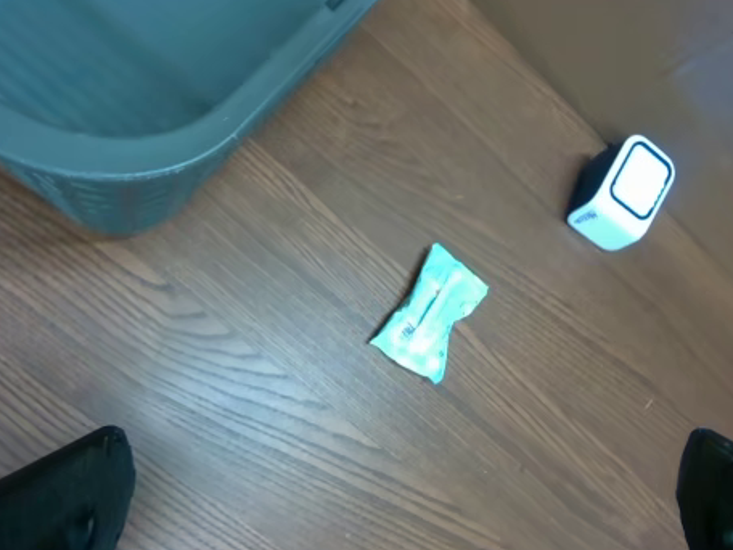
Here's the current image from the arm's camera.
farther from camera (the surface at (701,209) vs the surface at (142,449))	surface at (701,209)
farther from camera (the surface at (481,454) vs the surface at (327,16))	surface at (481,454)
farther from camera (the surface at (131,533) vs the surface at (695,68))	surface at (695,68)
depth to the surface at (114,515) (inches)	3.6
